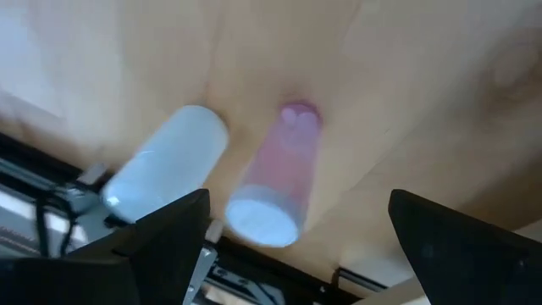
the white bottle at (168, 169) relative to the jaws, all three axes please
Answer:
5.5 centimeters to the left, 1.0 centimeters up, 1.2 centimeters forward
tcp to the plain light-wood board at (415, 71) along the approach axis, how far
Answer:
1.2 centimeters
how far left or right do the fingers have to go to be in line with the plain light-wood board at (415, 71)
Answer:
4.4 centimeters to the right
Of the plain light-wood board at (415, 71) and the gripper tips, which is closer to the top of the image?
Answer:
The plain light-wood board at (415, 71)
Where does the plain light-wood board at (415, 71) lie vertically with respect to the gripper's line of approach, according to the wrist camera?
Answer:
5.0 centimeters up
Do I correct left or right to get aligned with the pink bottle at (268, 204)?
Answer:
Left
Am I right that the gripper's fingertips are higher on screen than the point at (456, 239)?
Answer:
Yes
